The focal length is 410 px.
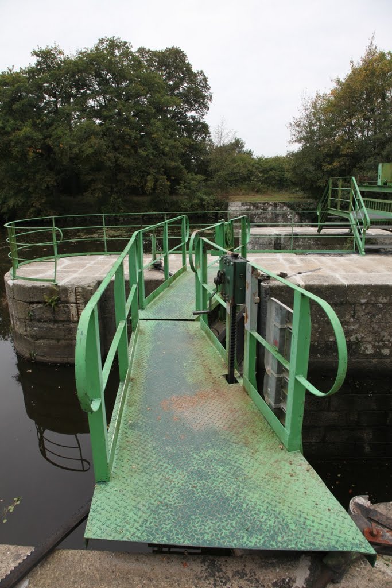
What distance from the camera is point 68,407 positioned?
607cm

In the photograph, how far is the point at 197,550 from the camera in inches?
125

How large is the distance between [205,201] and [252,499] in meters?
30.0

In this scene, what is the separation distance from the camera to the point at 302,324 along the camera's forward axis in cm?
245

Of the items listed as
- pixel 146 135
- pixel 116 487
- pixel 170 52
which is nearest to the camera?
pixel 116 487

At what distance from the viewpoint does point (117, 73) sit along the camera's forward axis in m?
27.4

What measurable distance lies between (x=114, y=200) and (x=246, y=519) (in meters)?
29.5

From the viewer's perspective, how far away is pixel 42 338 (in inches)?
279

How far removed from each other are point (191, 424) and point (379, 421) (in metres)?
3.39

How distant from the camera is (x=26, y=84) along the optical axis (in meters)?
25.8

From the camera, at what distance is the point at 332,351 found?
5336mm

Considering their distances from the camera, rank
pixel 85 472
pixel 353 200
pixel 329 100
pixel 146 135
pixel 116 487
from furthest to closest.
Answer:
1. pixel 146 135
2. pixel 329 100
3. pixel 353 200
4. pixel 85 472
5. pixel 116 487

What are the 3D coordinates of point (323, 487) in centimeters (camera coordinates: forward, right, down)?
(241, 76, 114)

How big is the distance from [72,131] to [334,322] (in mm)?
27360

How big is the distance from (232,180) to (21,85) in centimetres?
1706

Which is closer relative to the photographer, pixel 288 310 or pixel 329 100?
pixel 288 310

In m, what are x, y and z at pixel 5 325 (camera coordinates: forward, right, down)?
(9.52, -4.46, 0.73)

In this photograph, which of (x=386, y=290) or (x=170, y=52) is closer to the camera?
(x=386, y=290)

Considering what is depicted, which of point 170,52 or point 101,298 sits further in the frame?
point 170,52

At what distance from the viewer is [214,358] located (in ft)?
14.0

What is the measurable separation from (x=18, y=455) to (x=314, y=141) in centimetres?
2428

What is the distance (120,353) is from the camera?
354cm

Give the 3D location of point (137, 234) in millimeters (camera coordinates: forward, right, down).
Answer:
(5406, -779, -791)
